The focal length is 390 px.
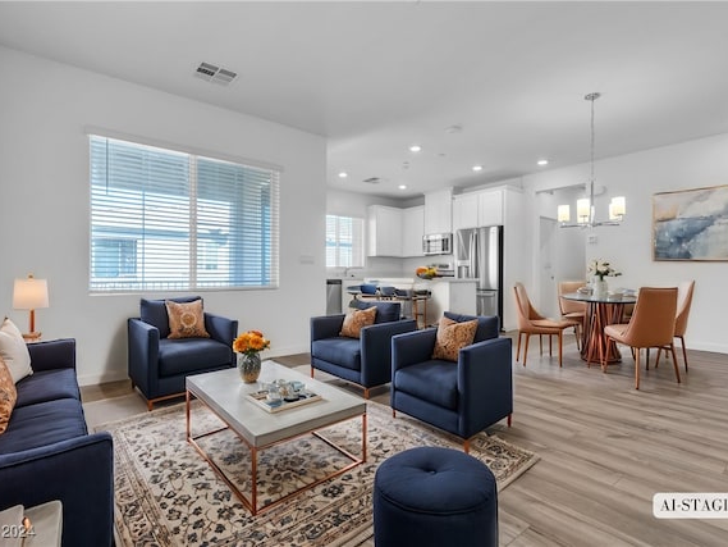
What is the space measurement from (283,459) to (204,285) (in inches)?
106

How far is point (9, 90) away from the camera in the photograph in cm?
329

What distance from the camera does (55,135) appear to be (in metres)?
3.48

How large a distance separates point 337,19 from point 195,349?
9.14ft

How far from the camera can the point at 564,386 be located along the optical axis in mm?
3651

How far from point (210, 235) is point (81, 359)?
1.72 meters

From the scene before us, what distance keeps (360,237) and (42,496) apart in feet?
25.3

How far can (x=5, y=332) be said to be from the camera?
2419 millimetres

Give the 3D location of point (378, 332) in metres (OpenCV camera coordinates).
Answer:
(0.12, 0.51, 3.34)

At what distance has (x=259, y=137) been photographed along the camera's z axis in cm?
469

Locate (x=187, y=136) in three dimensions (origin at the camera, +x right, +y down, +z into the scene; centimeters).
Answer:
(-189, -147, 418)

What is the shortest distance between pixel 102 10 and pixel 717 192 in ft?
22.6

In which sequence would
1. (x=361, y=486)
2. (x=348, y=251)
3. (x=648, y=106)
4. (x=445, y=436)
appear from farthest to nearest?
(x=348, y=251) > (x=648, y=106) > (x=445, y=436) > (x=361, y=486)

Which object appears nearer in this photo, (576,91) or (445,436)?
(445,436)

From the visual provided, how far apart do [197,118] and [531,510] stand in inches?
179

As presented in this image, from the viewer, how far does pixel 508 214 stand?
22.3 feet

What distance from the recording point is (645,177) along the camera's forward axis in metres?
5.55

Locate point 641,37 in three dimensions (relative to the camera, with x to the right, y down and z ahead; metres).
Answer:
(2.12, -1.80, 2.90)

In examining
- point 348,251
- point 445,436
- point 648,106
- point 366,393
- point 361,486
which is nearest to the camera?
point 361,486

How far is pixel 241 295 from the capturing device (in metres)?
4.59

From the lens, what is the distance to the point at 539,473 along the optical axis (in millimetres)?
2115

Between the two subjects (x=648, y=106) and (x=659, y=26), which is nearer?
(x=659, y=26)
